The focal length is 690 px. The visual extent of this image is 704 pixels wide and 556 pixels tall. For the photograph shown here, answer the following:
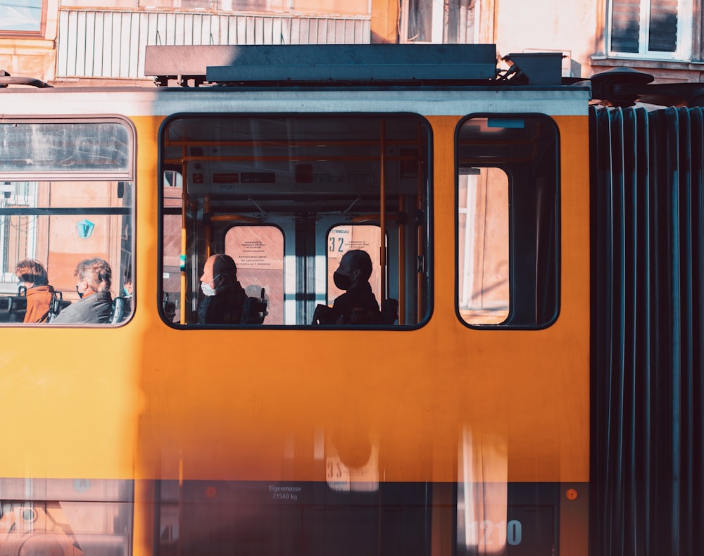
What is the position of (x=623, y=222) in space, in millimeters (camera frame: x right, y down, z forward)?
(1349, -275, 3451)

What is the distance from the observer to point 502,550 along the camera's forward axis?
3408mm

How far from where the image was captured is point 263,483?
3408mm

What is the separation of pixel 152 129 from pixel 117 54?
8.74 meters

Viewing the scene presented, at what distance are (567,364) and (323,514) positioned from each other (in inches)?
55.0

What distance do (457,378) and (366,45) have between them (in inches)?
68.8

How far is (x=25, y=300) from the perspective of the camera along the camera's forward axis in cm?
346

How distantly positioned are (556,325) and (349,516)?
4.53 feet

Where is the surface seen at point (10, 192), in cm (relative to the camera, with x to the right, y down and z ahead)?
(-171, -43, 347)

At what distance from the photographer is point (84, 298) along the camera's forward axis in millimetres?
3445

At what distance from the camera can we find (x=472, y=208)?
12.2 ft

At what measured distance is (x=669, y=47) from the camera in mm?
12539

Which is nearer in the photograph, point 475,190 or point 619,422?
point 619,422

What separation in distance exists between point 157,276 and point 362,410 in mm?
1205

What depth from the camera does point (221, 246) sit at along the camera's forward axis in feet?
16.3

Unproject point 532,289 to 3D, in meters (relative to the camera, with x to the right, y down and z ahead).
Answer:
(0.97, 0.06, 3.75)

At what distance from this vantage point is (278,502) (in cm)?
341

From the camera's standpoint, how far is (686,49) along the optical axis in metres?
12.4

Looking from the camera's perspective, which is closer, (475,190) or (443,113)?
(443,113)

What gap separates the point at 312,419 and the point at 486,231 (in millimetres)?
1397
